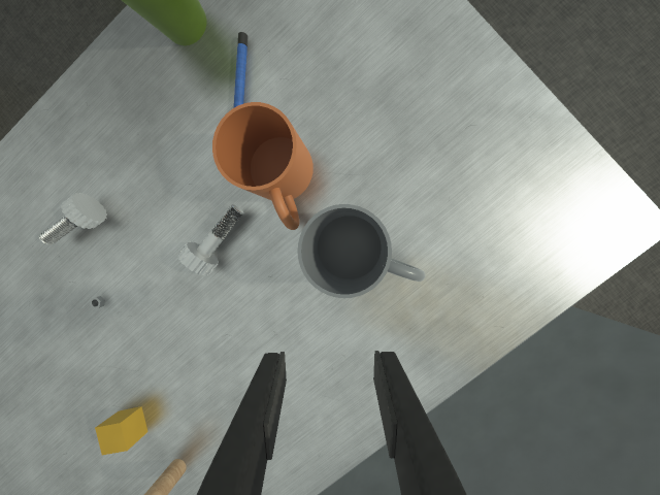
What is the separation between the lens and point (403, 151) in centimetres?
31.1

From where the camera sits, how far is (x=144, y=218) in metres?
0.34

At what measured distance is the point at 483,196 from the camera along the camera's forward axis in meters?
0.30

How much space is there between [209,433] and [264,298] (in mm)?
174

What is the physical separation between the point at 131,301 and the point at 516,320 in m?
0.43

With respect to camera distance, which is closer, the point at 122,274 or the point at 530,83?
the point at 530,83

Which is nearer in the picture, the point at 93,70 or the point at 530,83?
the point at 530,83

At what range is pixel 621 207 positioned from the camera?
0.29 metres

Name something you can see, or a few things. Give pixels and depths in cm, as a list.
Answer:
- nut [99, 300]: 34.8 cm
- block [121, 430]: 32.3 cm
- cylinder [168, 479]: 32.5 cm
- bolt [203, 253]: 31.1 cm
- mug [349, 252]: 31.7 cm
- pen [240, 69]: 31.7 cm

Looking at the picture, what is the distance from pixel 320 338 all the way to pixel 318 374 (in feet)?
0.13

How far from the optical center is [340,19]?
313mm

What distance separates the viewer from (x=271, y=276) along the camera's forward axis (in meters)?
0.33

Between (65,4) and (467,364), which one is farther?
(65,4)

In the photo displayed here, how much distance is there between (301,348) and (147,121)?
1.028ft

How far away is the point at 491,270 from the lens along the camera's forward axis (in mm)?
305

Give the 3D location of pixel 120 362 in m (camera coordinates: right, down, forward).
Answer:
(-0.252, 0.138, 0.355)

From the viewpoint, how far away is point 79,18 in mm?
1347

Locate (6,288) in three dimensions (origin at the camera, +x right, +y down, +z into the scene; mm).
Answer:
(-403, 51, 369)
